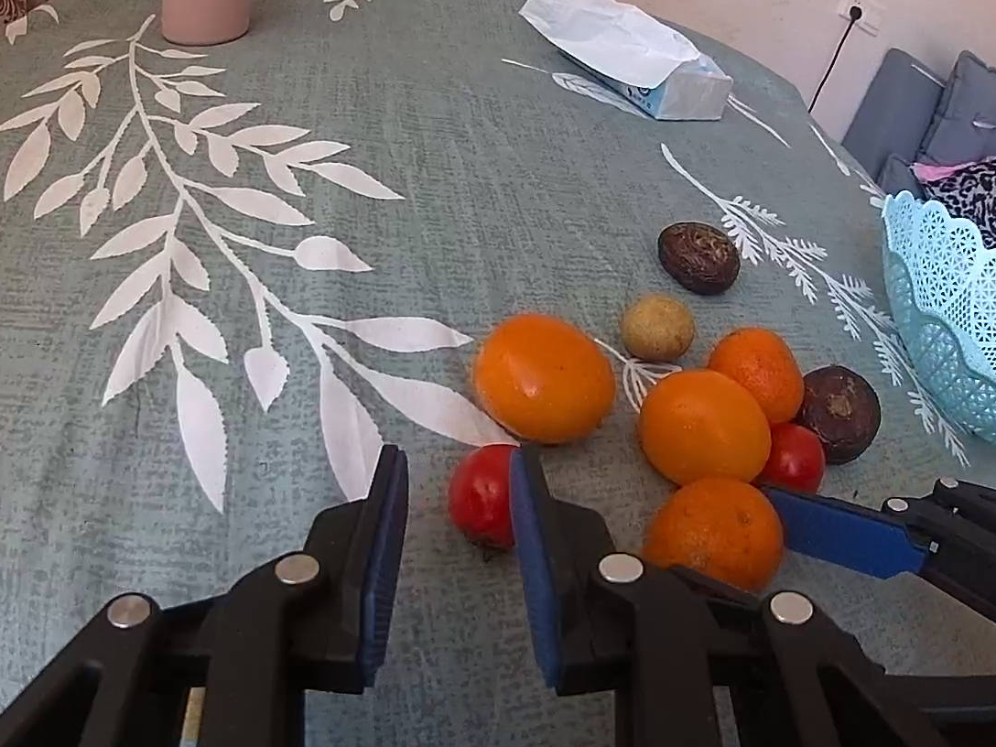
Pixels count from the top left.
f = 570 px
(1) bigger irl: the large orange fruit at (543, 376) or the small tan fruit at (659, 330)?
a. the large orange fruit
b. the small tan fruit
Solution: a.
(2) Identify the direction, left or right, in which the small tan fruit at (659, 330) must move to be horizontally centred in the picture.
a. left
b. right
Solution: a.
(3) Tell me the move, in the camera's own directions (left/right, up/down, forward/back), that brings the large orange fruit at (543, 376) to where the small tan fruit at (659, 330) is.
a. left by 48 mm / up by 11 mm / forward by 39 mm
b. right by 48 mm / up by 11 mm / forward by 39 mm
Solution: b.
